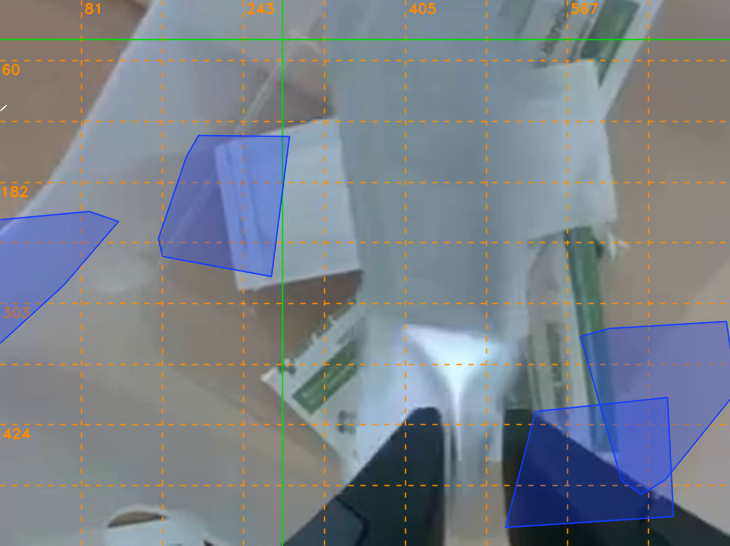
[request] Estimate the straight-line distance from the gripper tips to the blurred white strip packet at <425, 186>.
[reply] 5.9 cm
